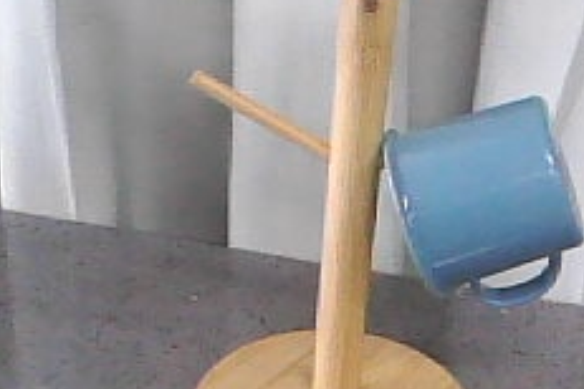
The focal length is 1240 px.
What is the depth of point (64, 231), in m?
0.72
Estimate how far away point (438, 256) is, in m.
0.50
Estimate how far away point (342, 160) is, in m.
0.51
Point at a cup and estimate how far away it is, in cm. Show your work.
Position in the image: (481, 185)
Edges: (406, 230), (573, 188)
Apparent span = sqrt((573 - 406)**2 + (230 - 188)**2) = 172 px
Actual span ~ 6.8 cm
Distance from the camera = focal length * actual span / apparent span = 1240 * 6.8 / 172 = 49.0 cm
